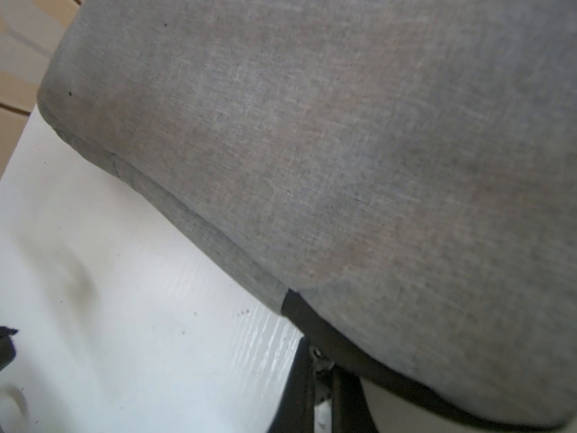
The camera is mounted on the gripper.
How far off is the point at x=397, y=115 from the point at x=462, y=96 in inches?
0.7
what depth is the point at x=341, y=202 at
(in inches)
2.8
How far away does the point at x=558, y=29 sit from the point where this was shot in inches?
2.2
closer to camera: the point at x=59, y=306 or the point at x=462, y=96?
point at x=462, y=96
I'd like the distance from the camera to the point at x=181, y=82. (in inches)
4.8
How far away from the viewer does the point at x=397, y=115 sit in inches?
2.6
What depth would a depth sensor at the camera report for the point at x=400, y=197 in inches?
2.5
